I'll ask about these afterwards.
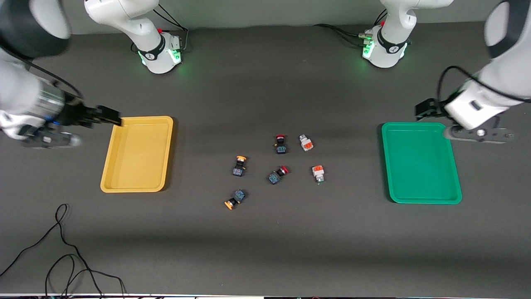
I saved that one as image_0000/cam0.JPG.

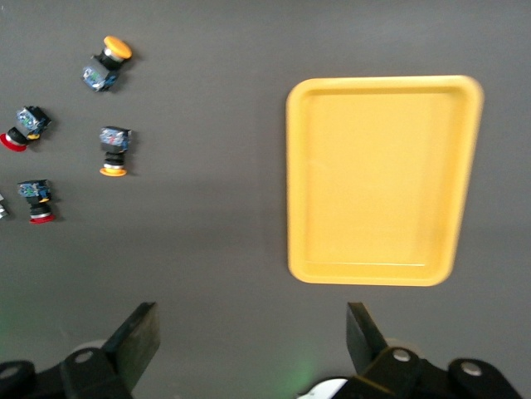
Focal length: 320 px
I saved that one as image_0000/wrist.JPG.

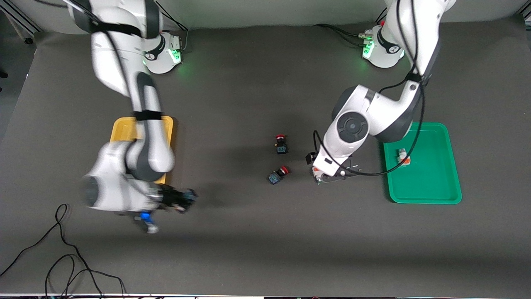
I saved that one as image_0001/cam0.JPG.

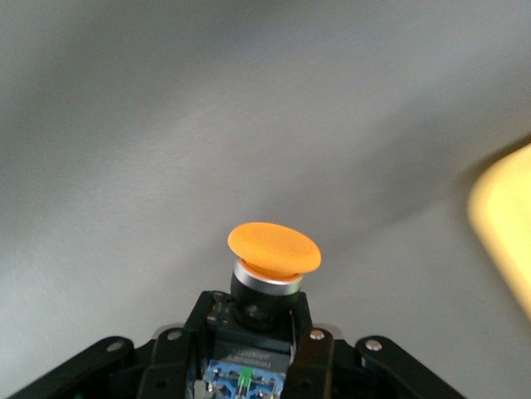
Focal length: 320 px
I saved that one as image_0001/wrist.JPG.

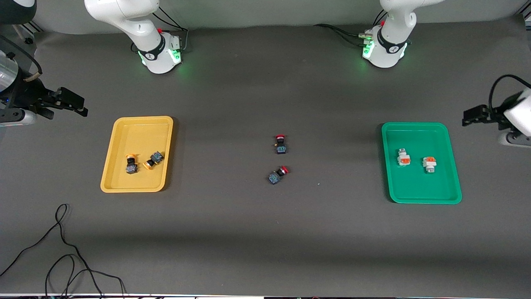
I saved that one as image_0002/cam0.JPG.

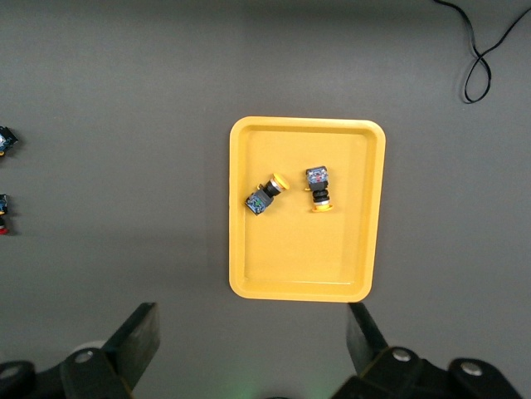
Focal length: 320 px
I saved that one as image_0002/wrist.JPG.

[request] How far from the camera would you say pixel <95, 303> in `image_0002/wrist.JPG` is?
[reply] 657 mm
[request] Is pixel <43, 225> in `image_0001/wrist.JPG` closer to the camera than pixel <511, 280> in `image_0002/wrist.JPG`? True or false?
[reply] true
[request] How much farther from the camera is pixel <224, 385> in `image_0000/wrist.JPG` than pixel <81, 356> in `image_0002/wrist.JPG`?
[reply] 599 mm
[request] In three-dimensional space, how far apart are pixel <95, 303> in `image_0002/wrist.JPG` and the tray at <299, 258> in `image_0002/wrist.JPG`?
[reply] 430 mm
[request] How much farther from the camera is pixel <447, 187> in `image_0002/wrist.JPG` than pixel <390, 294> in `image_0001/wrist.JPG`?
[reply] 288 mm
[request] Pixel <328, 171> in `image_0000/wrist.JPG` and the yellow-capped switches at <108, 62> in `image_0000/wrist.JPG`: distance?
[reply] 374 mm
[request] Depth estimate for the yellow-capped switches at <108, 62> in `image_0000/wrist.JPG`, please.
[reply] 477 mm
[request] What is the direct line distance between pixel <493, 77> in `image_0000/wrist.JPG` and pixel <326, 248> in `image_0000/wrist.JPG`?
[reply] 357 mm
